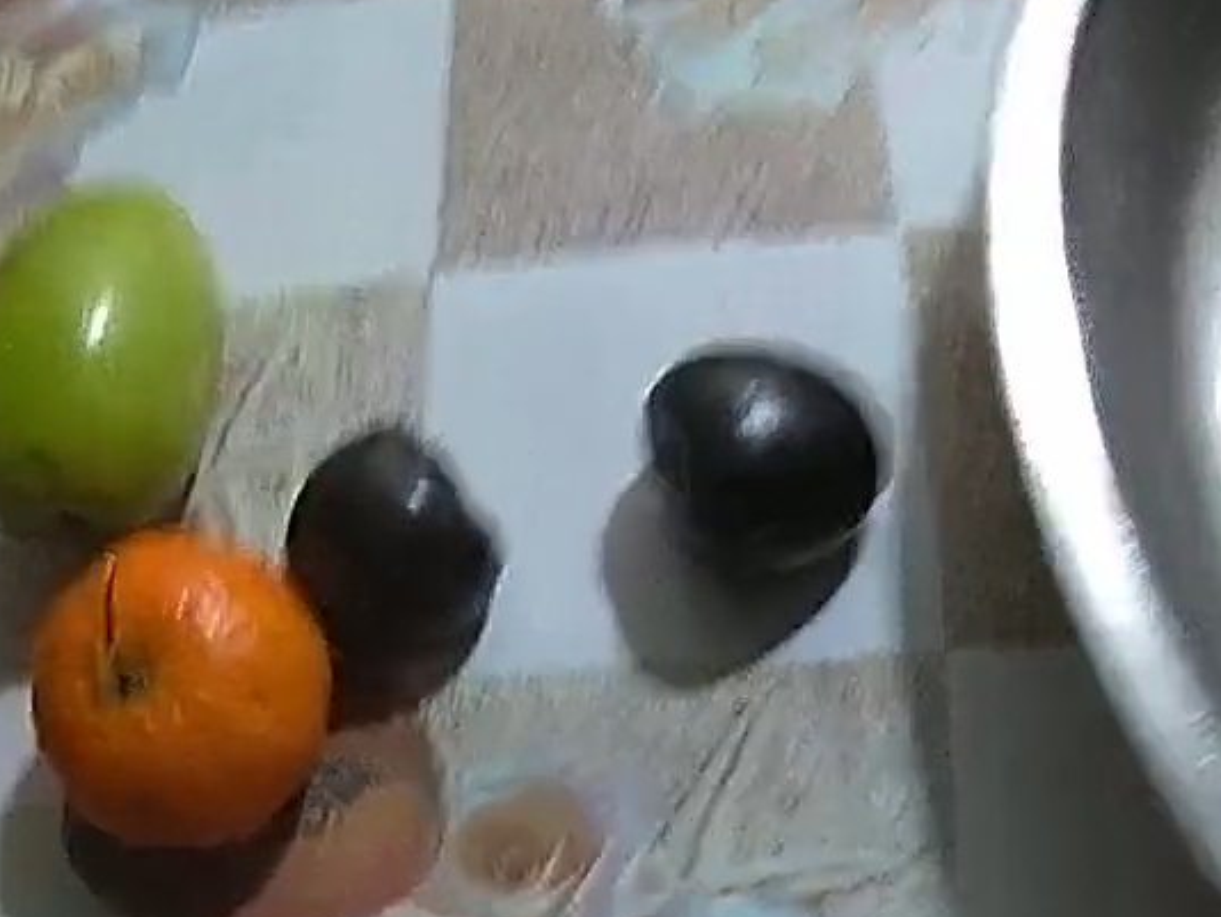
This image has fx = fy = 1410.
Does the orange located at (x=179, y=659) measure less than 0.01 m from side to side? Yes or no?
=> no
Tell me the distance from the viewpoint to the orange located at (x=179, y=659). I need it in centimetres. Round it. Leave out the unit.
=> 15
